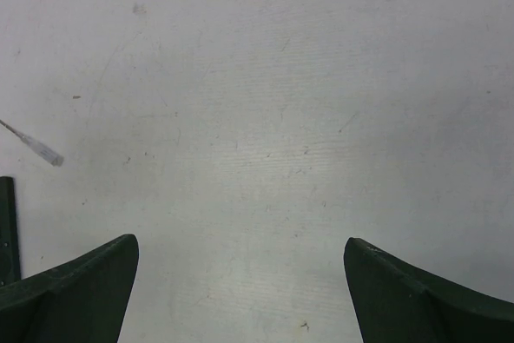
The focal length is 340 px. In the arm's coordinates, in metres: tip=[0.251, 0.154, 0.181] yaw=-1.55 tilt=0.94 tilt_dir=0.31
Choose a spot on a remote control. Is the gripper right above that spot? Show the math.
Remote control: at (3, 232)
Going straight down, the gripper lands at: (312, 224)
Gap right in the picture: about -0.401 m
Gap up in the picture: about -0.020 m
Picture right, in the arm's axes = (cos(yaw), sin(yaw)) = (cos(-1.55), sin(-1.55)) = (0.021, -1.000)
Picture up, in the arm's axes = (-sin(yaw), cos(yaw)) = (1.000, 0.021)
Move = gap right * picture right + gap up * picture up = -0.401 * (0.021, -1.000) + (-0.020) * (1.000, 0.021) = (-0.028, 0.401) m
Goal = tip + move = (0.251, 0.154) + (-0.028, 0.401) = (0.223, 0.555) m
Length of the move = sqrt((-0.028)^2 + 0.401^2) = 0.402 m
Lined up (within 0.02 m)? 0.402 >= 0.02, so no
